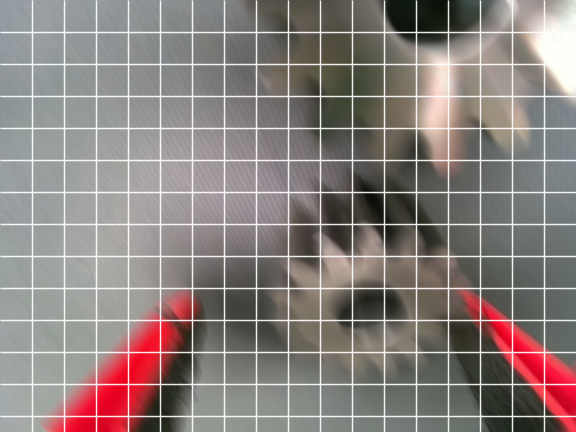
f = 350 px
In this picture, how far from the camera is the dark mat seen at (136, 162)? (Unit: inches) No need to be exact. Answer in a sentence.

In camera coordinates, the dark mat seen at (136, 162) has a depth of 3 inches.

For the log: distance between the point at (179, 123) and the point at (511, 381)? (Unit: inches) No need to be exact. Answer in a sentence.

A string stretched from the point at (179, 123) to the point at (511, 381) would measure 3 inches.

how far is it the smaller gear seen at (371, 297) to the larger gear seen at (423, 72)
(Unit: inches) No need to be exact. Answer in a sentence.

Between the smaller gear seen at (371, 297) and the larger gear seen at (423, 72), the distance is 2 inches.

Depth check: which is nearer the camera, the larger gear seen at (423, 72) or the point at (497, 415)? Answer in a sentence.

For the larger gear seen at (423, 72) versus the point at (497, 415), closer to the camera is the larger gear seen at (423, 72).

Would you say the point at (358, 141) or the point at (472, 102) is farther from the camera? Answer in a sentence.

Between the point at (358, 141) and the point at (472, 102), the one lying at greater depth is the point at (358, 141).

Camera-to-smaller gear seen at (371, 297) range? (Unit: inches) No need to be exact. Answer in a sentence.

The smaller gear seen at (371, 297) is at a depth of 3 inches.

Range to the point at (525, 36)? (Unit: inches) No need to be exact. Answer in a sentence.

The distance from the camera to the point at (525, 36) is 2 inches.

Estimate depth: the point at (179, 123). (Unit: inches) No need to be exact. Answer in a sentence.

The distance between the lens and the point at (179, 123) is 3 inches.

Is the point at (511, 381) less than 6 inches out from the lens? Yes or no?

Yes.

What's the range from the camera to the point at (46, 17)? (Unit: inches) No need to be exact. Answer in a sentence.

Along the camera's viewing axis, the point at (46, 17) is 3 inches out.

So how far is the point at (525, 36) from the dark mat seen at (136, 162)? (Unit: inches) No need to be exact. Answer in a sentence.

distance from the point at (525, 36) to the dark mat seen at (136, 162) is roughly 3 inches

